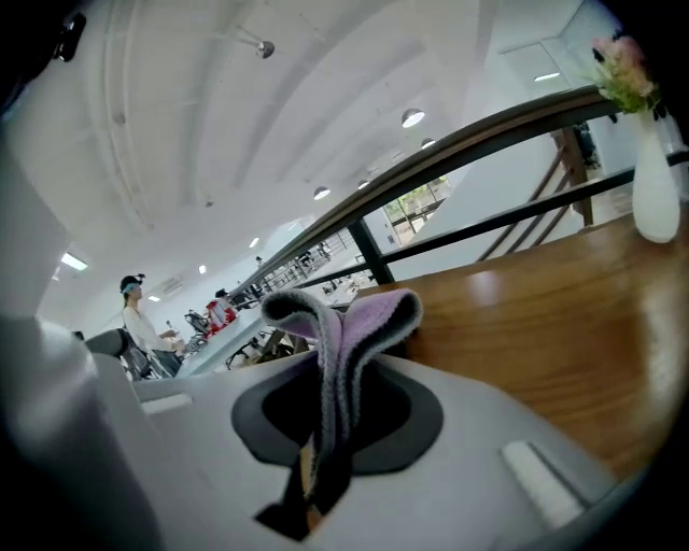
Operator: is pixel [350, 133] behind pixel [269, 267] depth-wise
Format: JSON
Robot: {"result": true}
Operator: please estimate depth for pixel [366, 137]
(Unit: m) Format: JSON
Robot: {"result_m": 4.4}
Operator: I'd like the distance from the camera to pixel [296, 154]. (Unit: m) Format: JSON
Robot: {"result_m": 4.2}
Operator: What's the spatial distance between pixel [251, 180] and pixel [350, 133] in m? Format: JSON
Robot: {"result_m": 3.3}
Operator: Guess how far pixel [268, 189] is from the lens. (Unit: m) Format: JSON
Robot: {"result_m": 4.6}
Operator: How far is pixel [296, 154] located from pixel [275, 170] in m? Format: JSON
Robot: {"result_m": 0.8}
Operator: From the camera, how far is pixel [251, 180] in m? Format: JSON
Robot: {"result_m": 4.1}
